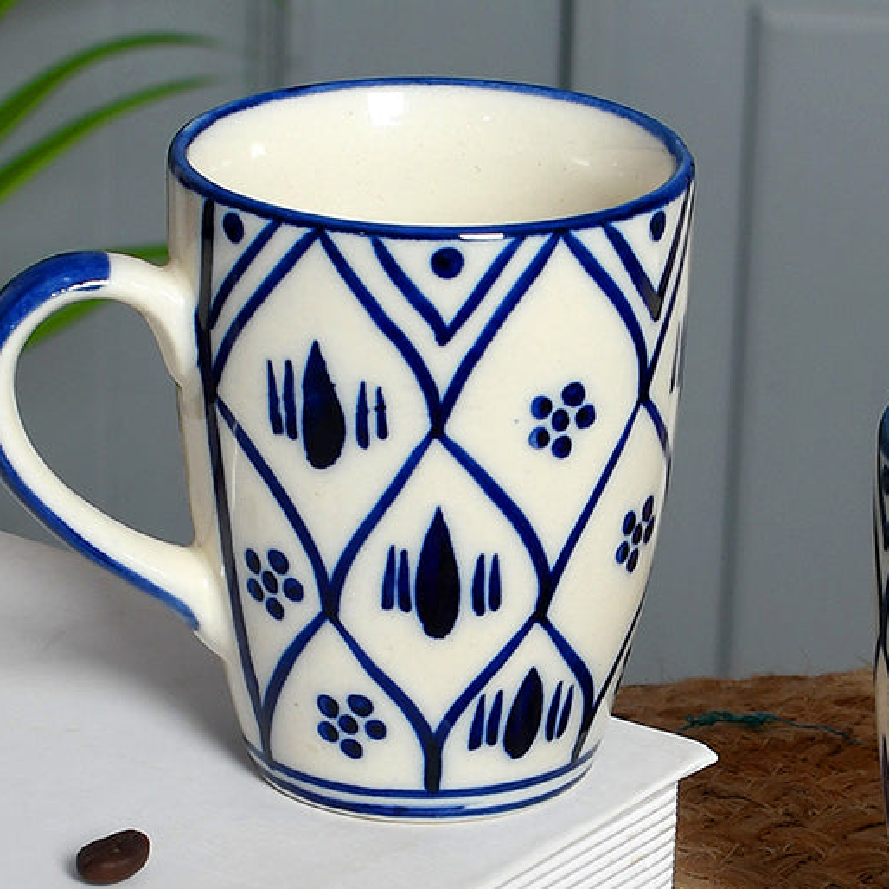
range to the blue rim of mug @ <426, 230>: 60.9 centimeters.
3D dist the spot at <623, 353> to the mug handle @ <51, 486>: 9.3 centimeters.
the mug handle @ <51, 486> depth from viewpoint: 65.0 centimeters.
the spot at <37, 616> ↔ the blue rim of mug @ <426, 230> distance: 14.2 centimeters.
